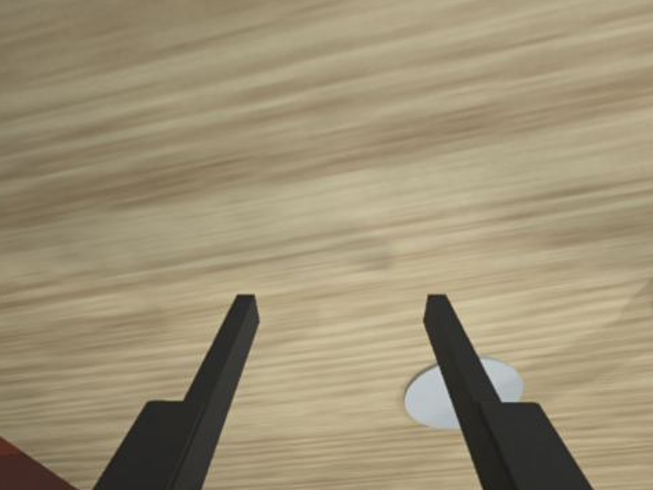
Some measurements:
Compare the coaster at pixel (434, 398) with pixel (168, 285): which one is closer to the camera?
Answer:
pixel (168, 285)
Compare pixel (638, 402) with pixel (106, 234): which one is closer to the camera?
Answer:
pixel (106, 234)
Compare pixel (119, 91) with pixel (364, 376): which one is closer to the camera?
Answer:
pixel (119, 91)
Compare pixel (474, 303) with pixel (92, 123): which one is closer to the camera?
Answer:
pixel (92, 123)
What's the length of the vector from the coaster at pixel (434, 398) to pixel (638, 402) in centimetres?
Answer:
19.1
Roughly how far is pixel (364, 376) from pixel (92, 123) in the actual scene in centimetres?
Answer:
24.9
